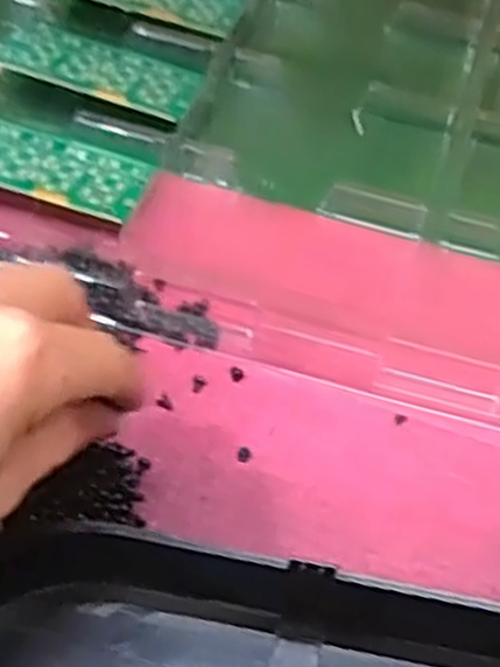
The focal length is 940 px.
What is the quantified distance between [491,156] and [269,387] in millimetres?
173

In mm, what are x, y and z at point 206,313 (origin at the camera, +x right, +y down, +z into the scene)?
(-17, -7, 387)

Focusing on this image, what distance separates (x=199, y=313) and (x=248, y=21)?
0.19m

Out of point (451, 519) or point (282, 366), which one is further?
point (282, 366)

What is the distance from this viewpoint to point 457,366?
369 mm

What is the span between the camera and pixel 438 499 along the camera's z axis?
0.34 metres

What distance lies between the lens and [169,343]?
379 millimetres

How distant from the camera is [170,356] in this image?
1.228 feet

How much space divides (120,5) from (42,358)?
314 millimetres

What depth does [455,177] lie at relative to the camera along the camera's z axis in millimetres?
454

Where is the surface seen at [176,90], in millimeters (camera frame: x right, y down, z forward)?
(-33, -110, 455)

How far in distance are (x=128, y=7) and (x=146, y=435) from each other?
0.795 feet

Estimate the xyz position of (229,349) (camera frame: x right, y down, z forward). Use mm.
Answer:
(-8, 7, 376)

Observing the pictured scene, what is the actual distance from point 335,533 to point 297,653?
0.05 metres

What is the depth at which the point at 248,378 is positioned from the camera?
368 mm

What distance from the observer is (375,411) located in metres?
0.36

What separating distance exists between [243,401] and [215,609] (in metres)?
0.09

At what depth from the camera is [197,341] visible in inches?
14.90

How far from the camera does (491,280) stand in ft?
1.30
